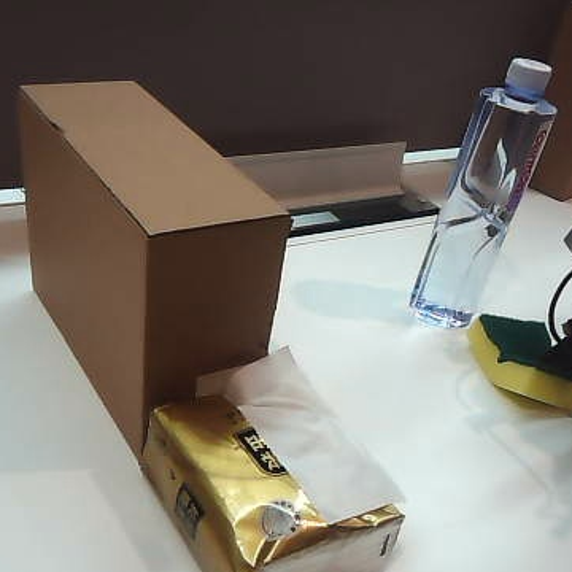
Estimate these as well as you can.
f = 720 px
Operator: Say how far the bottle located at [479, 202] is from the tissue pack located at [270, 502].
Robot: About 35.9 centimeters, straight-line.
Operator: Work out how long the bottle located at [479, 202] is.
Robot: About 23.4 centimeters.
